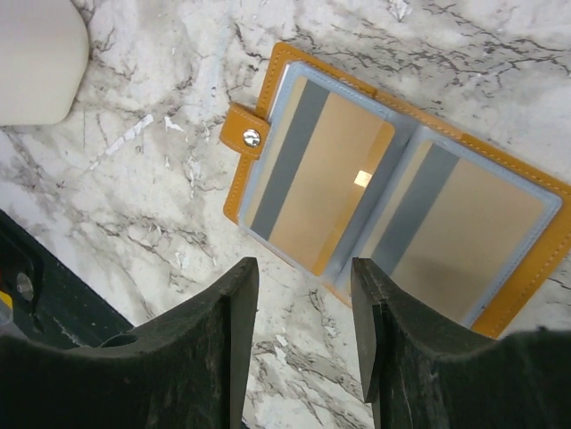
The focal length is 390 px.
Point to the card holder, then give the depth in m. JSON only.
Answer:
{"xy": [566, 234], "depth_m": 0.139}

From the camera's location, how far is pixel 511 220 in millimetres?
146

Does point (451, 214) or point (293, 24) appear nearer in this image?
point (451, 214)

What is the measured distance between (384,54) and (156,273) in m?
0.223

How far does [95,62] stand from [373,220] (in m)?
0.236

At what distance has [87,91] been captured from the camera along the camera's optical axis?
0.990 feet

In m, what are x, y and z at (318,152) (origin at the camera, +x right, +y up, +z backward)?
(0.016, 0.029, -0.182)

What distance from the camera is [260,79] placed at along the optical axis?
21.1 cm

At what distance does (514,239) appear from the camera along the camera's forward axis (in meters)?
0.147

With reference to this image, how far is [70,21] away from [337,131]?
0.220 metres

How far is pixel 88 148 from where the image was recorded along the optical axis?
31.6 centimetres

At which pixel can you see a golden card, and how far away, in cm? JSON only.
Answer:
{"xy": [327, 192], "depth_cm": 18.4}

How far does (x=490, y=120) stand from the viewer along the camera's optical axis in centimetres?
15.0

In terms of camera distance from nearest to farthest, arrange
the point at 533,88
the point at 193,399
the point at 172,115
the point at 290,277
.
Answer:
the point at 193,399 < the point at 533,88 < the point at 290,277 < the point at 172,115

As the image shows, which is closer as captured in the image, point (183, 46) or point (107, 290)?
point (183, 46)

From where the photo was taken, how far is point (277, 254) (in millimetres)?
212

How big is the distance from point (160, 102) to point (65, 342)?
11.09 inches

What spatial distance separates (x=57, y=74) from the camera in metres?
0.280

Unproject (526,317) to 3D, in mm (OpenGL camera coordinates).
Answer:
(104, -44, -156)
